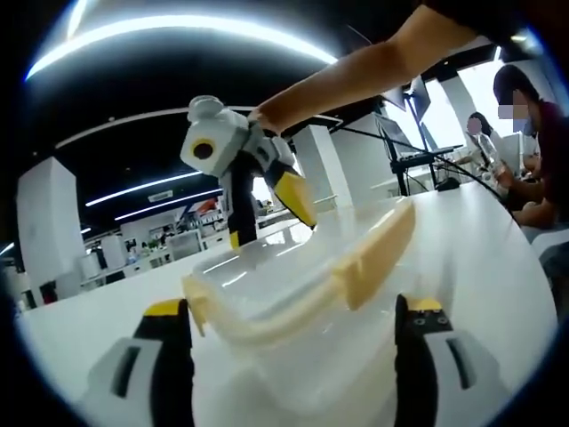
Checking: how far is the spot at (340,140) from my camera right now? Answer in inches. About 199.2 inches
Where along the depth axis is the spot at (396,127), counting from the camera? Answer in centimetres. About 80.2 centimetres
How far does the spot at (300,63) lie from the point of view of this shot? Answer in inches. About 83.8 inches
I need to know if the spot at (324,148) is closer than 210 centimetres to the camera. No
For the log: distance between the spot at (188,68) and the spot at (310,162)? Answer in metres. About 3.368 metres
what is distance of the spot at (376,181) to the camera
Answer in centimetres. About 452.1 centimetres
